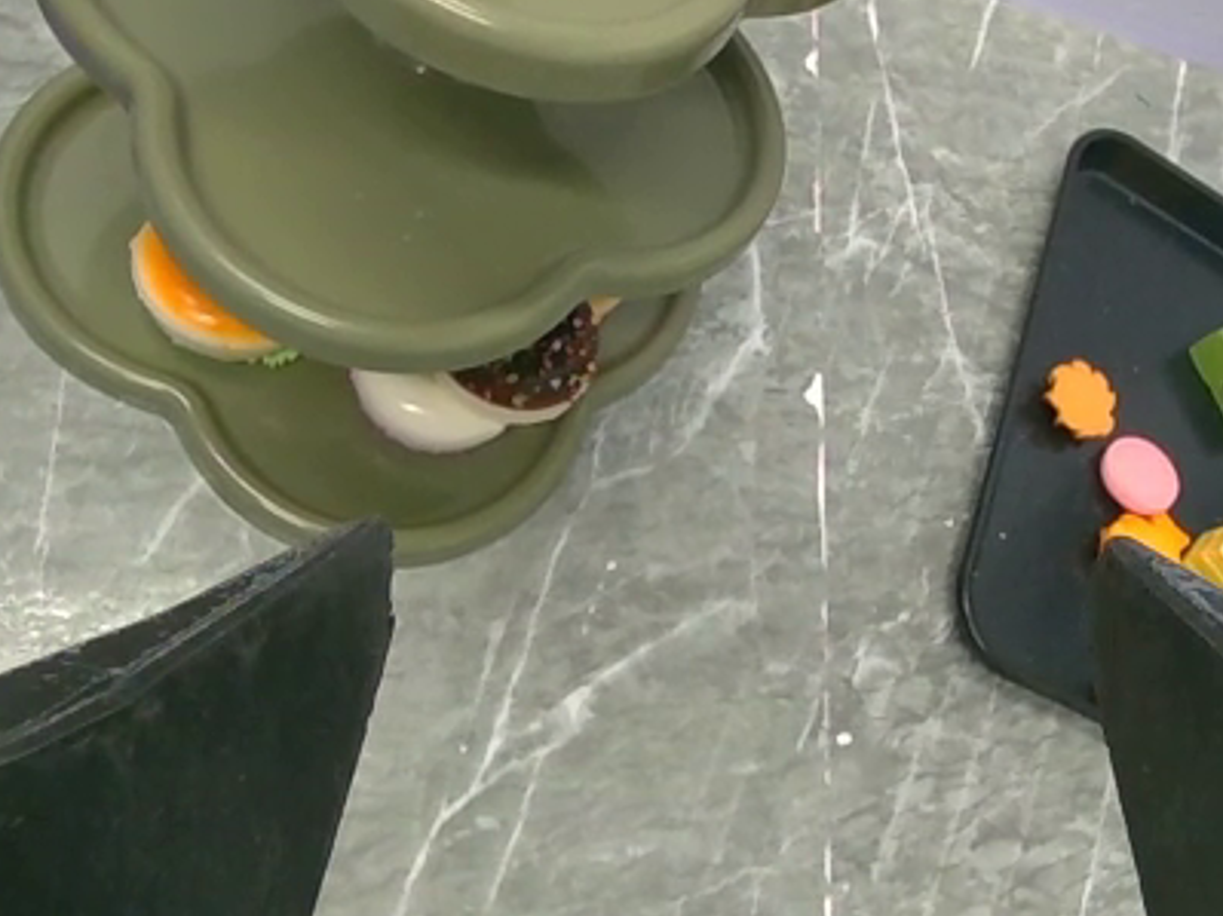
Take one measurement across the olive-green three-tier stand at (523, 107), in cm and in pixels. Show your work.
True size ≈ 22.6 cm
Edges: (61, 42), (783, 144)
Size in pixels = √((783 - 61)² + (144 - 42)²) = 729 px
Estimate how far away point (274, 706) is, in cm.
11.5
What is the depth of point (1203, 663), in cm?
10.7
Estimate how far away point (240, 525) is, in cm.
45.4
